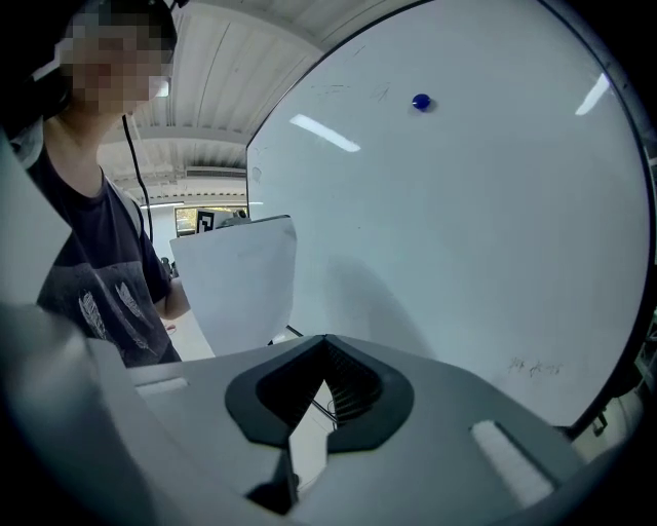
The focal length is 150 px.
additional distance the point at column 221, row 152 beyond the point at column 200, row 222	1819mm
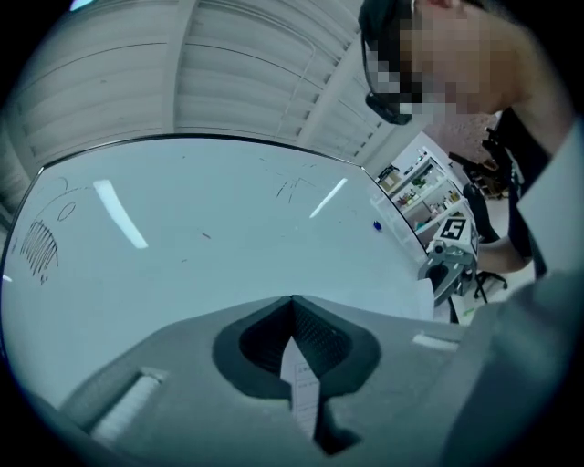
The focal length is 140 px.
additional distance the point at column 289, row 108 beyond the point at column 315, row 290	1068mm
